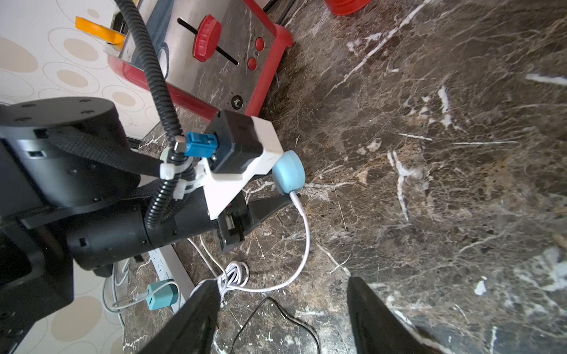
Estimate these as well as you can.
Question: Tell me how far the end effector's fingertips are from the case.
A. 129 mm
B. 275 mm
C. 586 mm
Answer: A

